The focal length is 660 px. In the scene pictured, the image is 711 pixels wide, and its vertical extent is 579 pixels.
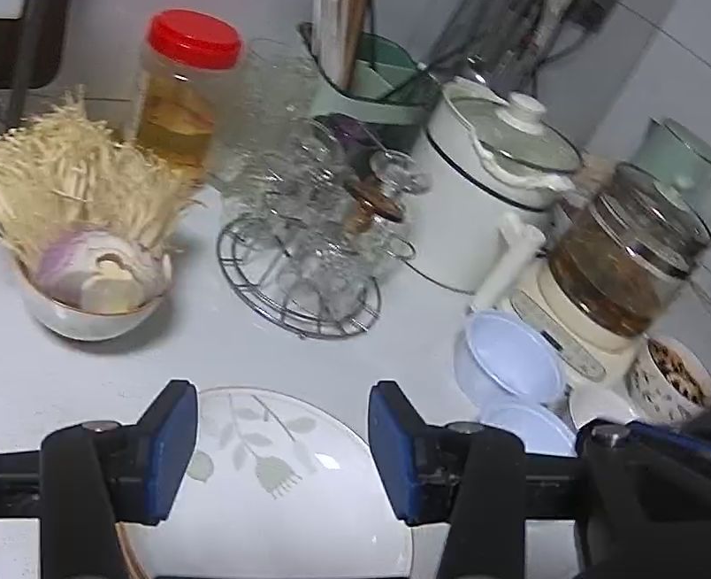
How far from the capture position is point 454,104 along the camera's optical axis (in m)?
0.690

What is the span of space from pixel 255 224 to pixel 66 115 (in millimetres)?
217

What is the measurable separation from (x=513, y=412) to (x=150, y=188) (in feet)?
1.196

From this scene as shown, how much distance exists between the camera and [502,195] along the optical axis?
67.0 centimetres

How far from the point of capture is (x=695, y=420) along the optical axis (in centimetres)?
78.1

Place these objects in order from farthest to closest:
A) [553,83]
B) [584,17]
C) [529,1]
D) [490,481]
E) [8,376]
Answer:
1. [553,83]
2. [584,17]
3. [529,1]
4. [8,376]
5. [490,481]

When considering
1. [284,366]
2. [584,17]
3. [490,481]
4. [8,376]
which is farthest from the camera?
[584,17]

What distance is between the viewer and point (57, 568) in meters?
0.064

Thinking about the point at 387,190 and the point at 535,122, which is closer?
the point at 387,190

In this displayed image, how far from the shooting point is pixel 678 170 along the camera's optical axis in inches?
38.03

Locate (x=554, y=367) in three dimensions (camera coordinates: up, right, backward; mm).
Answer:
(-81, 204, -658)

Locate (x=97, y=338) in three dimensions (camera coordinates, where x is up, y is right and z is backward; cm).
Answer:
(-3.6, -17.7, -43.7)

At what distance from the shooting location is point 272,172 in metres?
0.586

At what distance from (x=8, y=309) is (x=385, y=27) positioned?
1.838 feet

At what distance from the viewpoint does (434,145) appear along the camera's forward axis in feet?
2.289

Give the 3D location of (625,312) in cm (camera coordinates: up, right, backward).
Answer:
(-3.0, 30.8, -71.5)

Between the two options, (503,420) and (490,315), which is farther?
(490,315)

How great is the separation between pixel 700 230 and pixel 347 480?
0.505 m

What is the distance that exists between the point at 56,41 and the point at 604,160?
1109 mm

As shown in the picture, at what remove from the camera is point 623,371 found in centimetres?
73.4

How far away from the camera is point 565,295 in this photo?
0.739 m

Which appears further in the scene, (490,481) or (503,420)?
(503,420)

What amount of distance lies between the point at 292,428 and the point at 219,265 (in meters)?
0.210
